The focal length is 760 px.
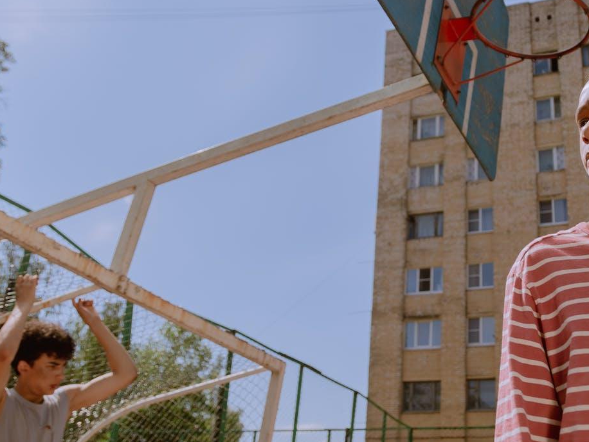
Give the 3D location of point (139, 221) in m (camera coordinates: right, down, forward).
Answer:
(-0.95, -0.01, 4.87)

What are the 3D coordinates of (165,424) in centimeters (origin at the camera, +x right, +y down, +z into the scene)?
(-161, 259, 1011)

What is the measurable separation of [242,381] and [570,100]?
23007 millimetres

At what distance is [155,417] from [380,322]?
60.9 feet

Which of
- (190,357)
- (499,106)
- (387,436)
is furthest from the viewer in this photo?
(387,436)

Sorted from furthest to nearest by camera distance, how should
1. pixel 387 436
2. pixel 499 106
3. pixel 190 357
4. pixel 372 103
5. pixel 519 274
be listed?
pixel 387 436 → pixel 190 357 → pixel 499 106 → pixel 372 103 → pixel 519 274

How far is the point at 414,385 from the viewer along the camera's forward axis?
26.1 m

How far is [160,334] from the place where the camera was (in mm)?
7112

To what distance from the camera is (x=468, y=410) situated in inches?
975

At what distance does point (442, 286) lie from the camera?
88.4 ft

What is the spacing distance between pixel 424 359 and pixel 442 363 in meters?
0.68

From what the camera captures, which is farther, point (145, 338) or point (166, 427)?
point (166, 427)

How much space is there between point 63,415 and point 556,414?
9.97 ft

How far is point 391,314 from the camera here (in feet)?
89.3

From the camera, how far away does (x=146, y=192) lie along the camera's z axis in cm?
484

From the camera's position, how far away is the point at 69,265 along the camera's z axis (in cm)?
463

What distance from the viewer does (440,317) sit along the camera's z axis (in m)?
26.5

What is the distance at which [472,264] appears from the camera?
26986mm

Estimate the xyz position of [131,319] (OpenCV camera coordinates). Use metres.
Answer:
(-1.50, 0.91, 7.36)

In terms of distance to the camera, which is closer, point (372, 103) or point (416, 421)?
point (372, 103)

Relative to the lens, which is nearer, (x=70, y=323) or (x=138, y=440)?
(x=70, y=323)

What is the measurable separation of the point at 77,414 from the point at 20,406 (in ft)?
14.3

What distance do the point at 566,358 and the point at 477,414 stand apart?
24769mm
